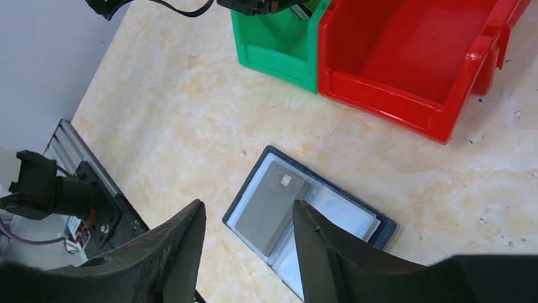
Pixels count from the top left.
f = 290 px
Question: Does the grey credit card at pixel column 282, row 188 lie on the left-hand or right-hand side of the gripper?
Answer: Right, judging by the image.

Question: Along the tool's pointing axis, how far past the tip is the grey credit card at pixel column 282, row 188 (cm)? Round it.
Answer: 9 centimeters forward.

